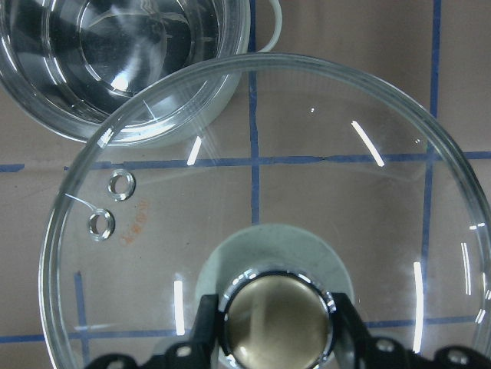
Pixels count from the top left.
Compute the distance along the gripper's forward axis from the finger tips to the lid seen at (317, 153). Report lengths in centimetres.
31.9 cm

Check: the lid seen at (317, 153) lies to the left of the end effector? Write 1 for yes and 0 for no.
0

